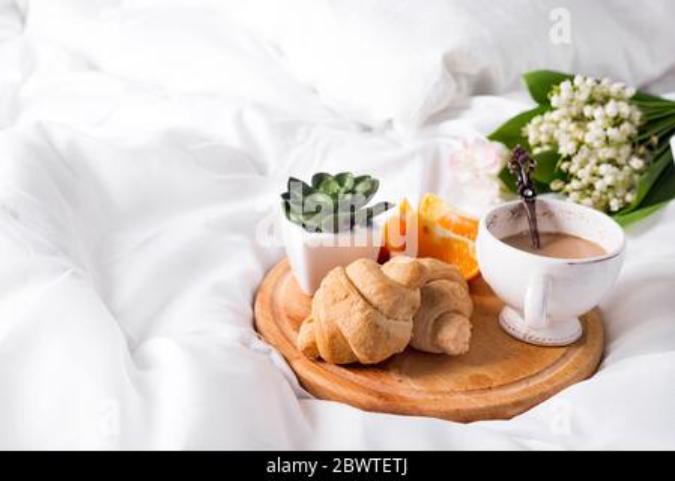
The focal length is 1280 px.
What is the distance between the camera and the round wooden tray? Tell me briefly. -> Somewhere near 35.6 inches.
Let me know whether the white ceramic cup seen at <547, 277> exceeds 2.2 inches in width. -> Yes.
Looking at this picture, how long is the round wooden tray? Answer in a sentence. -> It comes to about 9.1 inches.
longest dimension the orange slice seen at <447, 235>
Answer in a sentence. -> My estimate is 3.0 inches.
